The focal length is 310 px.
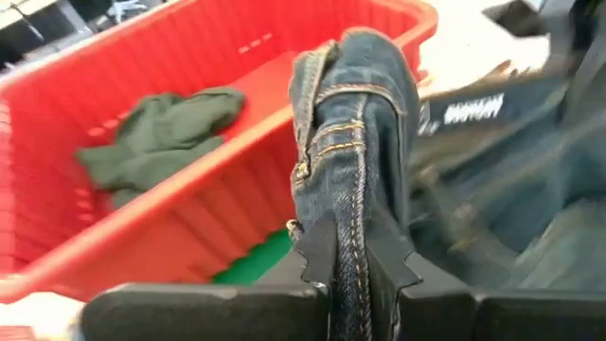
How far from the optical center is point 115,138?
0.62 meters

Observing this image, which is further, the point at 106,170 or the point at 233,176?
the point at 106,170

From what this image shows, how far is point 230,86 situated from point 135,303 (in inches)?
28.33

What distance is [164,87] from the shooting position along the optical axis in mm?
632

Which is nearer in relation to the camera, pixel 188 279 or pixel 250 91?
pixel 188 279

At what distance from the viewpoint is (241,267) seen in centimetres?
46.5

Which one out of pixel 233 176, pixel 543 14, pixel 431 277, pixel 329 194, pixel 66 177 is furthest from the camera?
pixel 66 177

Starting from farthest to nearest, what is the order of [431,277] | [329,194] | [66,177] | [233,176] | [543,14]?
[66,177], [233,176], [543,14], [329,194], [431,277]

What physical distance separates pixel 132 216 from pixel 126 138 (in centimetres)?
37.6

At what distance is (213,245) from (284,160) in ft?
0.48

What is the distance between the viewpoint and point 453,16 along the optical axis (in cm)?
55.7

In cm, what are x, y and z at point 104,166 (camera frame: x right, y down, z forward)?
(-37.4, -1.4, 56.5)

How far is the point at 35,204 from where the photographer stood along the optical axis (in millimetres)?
396

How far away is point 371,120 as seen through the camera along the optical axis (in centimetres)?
10.6

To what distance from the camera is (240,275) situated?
0.46m

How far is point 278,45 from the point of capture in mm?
727

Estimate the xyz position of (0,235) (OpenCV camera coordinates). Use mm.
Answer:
(-319, 64, 317)

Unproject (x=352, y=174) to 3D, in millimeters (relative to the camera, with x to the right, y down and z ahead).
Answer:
(15, 0, 97)

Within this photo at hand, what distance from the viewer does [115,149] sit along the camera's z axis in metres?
0.59

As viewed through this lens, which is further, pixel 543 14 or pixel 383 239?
pixel 543 14

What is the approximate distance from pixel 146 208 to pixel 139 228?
1.05 inches

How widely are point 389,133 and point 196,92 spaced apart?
2.122 feet

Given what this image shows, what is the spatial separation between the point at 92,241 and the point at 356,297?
277mm
